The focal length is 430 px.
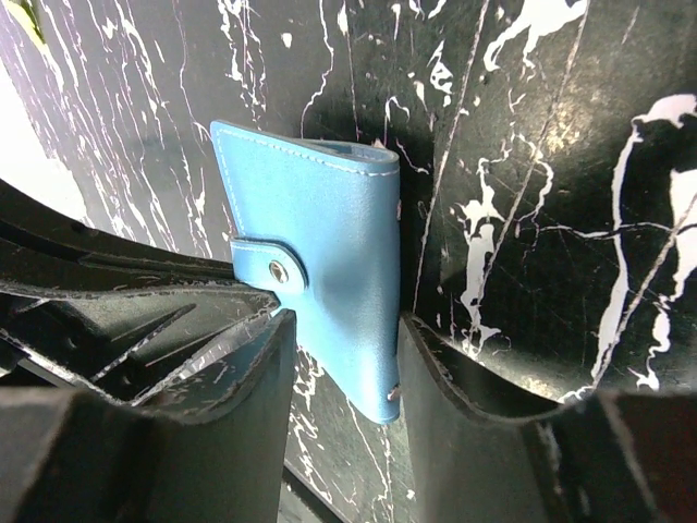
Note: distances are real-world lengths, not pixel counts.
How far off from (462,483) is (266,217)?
11.2 cm

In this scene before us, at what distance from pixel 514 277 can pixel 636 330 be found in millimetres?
29

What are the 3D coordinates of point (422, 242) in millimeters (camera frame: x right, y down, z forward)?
(21, -7, 130)

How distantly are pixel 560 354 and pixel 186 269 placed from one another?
141mm

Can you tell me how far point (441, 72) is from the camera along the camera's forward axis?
102mm

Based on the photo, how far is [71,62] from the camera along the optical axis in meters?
0.310

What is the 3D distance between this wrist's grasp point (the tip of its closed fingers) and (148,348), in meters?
0.094

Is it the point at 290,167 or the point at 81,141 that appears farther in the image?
the point at 81,141

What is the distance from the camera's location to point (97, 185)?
413 millimetres

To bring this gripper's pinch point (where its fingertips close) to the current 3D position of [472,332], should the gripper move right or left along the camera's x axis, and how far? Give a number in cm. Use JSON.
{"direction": "right", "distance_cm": 3.8}

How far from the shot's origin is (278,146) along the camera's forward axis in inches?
5.06

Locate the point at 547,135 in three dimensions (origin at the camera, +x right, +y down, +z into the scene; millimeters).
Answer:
(41, -28, 90)

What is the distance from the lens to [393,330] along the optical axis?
143 mm

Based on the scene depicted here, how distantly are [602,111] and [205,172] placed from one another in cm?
18.9

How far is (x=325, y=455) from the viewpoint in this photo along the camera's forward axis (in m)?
0.267

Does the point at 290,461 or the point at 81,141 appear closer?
the point at 290,461

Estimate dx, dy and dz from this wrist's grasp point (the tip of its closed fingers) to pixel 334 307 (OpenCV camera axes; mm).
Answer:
(-5, -5, 2)

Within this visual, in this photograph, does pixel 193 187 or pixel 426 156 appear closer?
pixel 426 156

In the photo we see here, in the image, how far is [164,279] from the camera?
0.167m

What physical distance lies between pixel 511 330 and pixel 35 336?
6.35 inches

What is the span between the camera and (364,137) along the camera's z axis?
0.129 m

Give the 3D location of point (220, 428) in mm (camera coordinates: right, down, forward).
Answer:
(-19, 23, 61)

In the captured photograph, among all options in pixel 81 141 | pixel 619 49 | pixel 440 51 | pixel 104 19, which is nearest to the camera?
pixel 619 49

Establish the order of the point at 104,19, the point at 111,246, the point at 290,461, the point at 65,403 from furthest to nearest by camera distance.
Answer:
the point at 290,461, the point at 104,19, the point at 111,246, the point at 65,403

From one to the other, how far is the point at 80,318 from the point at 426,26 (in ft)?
0.519

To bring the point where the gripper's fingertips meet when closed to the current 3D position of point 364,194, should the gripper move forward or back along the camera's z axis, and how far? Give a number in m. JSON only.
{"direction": "back", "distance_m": 0.035}

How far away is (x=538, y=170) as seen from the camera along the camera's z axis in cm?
9.5
